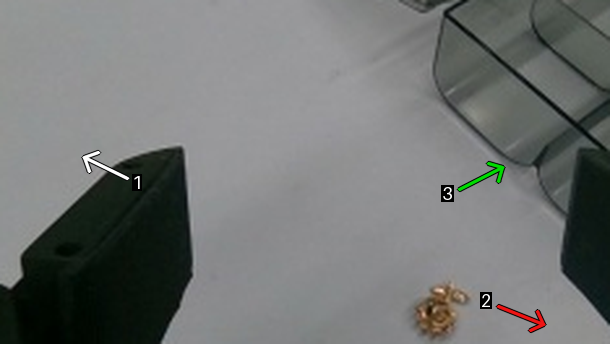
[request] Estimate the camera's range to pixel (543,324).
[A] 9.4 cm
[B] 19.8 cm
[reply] [B]
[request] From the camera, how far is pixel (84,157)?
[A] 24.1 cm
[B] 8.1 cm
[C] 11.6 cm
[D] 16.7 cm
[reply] [A]
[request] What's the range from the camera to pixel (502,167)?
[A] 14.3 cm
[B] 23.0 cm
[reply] [B]
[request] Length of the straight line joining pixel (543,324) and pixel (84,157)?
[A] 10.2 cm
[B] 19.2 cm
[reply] [B]
